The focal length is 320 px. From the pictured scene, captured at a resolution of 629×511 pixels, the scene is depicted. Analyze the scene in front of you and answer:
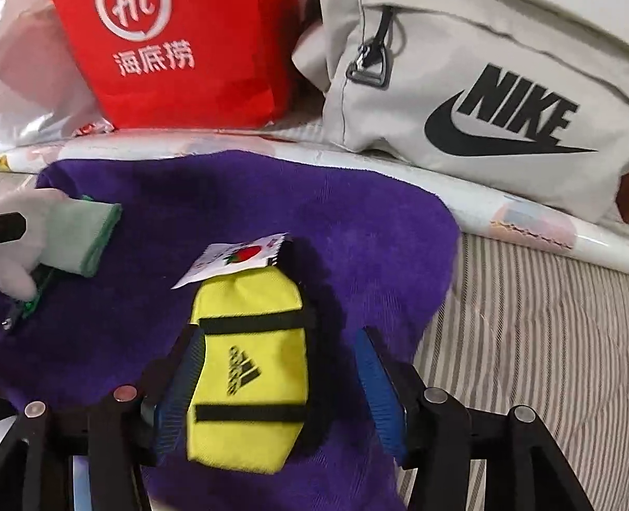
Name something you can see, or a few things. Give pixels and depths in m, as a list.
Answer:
- striped bed cover [535, 338]: 0.187 m
- beige Nike pouch [483, 88]: 0.173 m
- small white sachet [243, 258]: 0.170 m

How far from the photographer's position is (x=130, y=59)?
230 millimetres

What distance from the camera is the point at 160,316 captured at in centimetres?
19.2

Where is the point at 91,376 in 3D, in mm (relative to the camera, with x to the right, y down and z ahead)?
(-146, 83, 165)

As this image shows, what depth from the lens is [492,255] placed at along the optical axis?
0.733ft

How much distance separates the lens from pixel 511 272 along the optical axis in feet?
0.706

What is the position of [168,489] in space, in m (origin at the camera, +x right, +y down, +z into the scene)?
(-0.065, 0.111, 0.109)

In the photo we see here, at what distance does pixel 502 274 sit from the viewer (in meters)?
0.215

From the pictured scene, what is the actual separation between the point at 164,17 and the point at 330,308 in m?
0.262

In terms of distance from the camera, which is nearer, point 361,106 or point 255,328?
point 255,328

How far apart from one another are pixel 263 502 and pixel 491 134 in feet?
0.844

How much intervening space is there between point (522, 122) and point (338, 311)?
0.594 ft

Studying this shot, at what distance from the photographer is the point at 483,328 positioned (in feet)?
0.637

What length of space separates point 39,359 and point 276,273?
0.639 feet

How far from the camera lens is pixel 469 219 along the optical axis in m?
0.216

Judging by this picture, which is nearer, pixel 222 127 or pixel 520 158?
pixel 520 158

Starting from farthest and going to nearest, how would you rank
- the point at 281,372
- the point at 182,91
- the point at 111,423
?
the point at 182,91
the point at 281,372
the point at 111,423

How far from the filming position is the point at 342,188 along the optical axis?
0.195 metres
